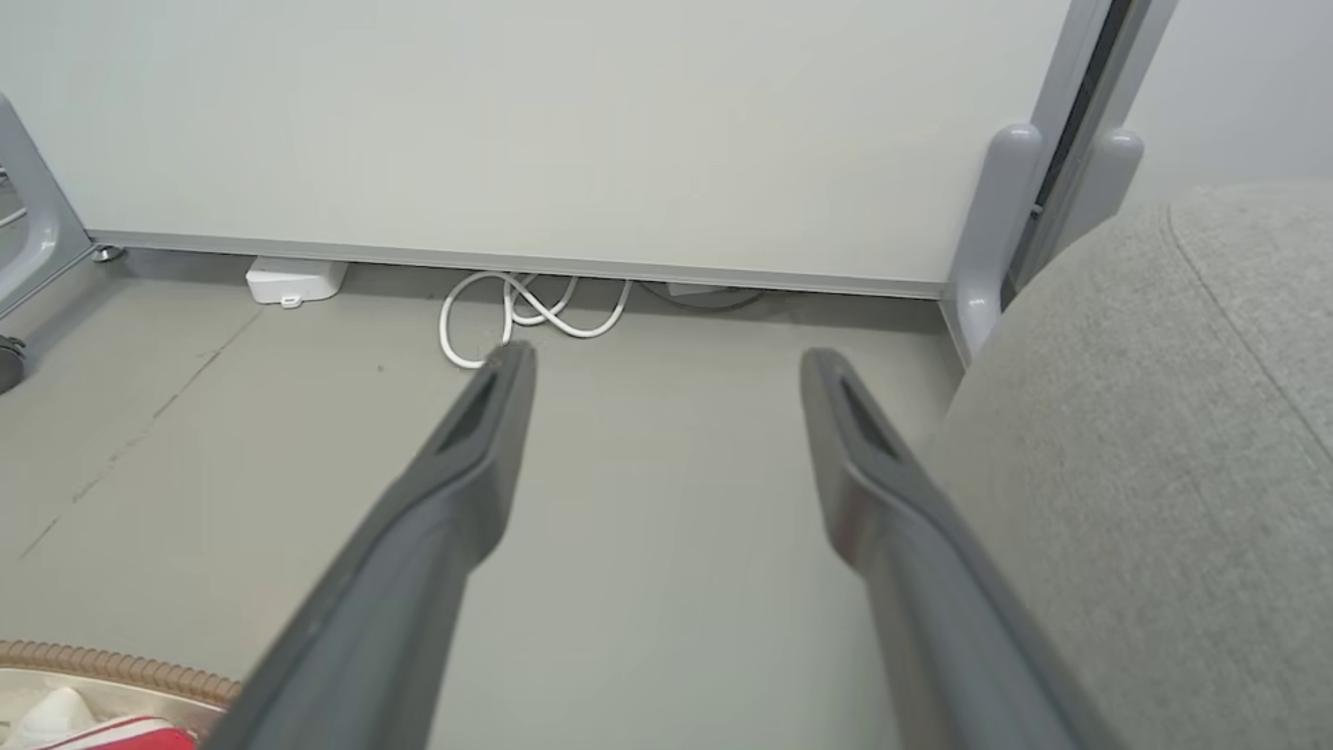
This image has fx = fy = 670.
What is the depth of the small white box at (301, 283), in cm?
71.3
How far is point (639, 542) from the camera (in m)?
0.52
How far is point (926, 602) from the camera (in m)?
0.07
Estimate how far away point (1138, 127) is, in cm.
52.9
